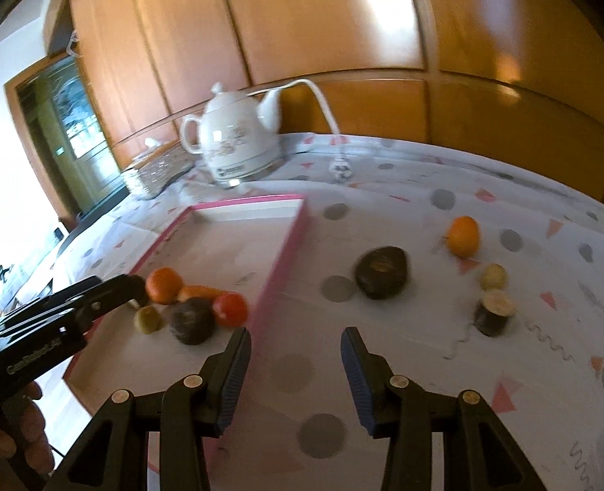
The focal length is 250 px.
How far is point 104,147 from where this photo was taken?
9.895 ft

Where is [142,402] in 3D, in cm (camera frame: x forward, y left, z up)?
(6.0, 5.4, -5.2)

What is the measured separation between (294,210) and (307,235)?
0.133ft

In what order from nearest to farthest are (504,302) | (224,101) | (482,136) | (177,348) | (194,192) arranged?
(504,302), (177,348), (482,136), (224,101), (194,192)

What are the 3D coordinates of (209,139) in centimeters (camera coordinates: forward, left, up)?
(40.4, 16.4, 19.3)

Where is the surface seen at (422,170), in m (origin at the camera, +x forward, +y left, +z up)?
(0.353, -0.188, 0.120)

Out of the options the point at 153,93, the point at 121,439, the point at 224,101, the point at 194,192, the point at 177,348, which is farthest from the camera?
the point at 153,93

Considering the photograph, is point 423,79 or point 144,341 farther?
point 423,79

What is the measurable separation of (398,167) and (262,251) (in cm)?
26.3

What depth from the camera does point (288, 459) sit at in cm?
11.4

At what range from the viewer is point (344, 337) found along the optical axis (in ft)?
0.35

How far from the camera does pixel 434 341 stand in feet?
0.53

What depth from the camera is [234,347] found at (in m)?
0.09

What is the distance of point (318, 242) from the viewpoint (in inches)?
10.52

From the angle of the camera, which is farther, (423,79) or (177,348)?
(423,79)

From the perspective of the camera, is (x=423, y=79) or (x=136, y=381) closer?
(x=136, y=381)

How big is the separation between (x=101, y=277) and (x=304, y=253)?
0.35 m

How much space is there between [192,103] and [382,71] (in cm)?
54.3

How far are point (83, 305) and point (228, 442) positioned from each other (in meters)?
0.13

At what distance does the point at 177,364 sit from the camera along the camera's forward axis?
178 millimetres

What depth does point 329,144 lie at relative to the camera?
450 mm

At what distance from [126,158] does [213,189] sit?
1.09 meters

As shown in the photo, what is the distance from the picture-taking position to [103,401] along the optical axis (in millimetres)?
150
